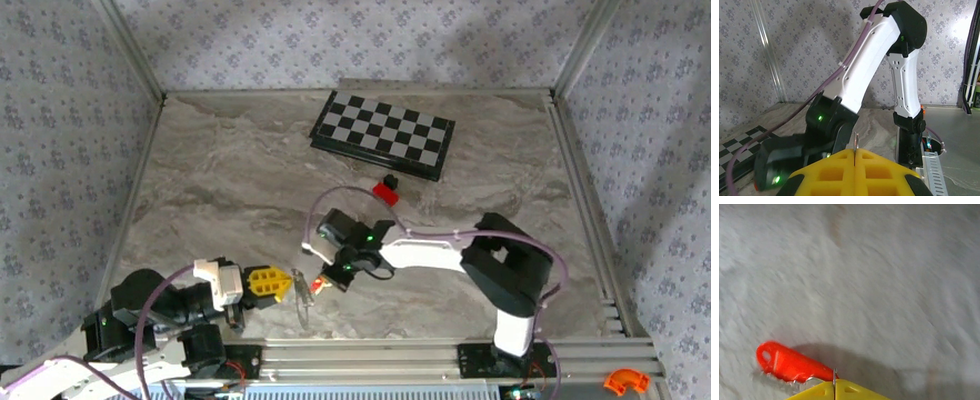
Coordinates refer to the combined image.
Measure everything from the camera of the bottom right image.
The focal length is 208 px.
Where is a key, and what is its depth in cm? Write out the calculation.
Pixel: (789, 363)
Endpoints: (787, 381), (800, 352)
Size in the image = √((800 − 787)² + (381 − 352)²) = 32 px
Real size ≈ 1.8 cm
Depth = focal length × real size / size in the image = 208 × 1.8 / 32 = 11.7 cm
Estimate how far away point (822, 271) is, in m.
0.11
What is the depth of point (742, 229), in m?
0.12
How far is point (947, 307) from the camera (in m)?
0.10
